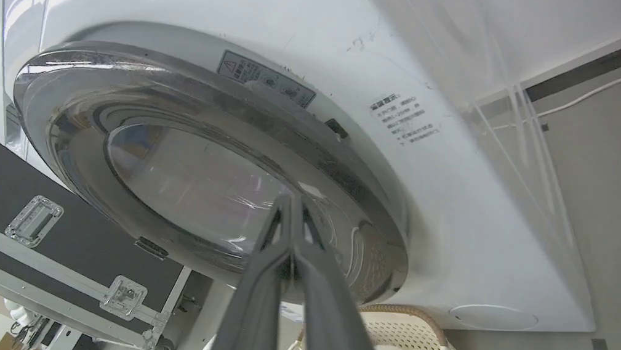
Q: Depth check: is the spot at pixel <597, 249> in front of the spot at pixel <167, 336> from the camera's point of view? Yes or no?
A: Yes.
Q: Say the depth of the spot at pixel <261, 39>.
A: 20.2 cm.
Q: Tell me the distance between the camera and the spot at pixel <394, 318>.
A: 50.3 cm.
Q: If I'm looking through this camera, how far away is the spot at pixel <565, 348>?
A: 44.2 cm.
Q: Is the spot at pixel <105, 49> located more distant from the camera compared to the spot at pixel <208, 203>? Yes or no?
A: No.
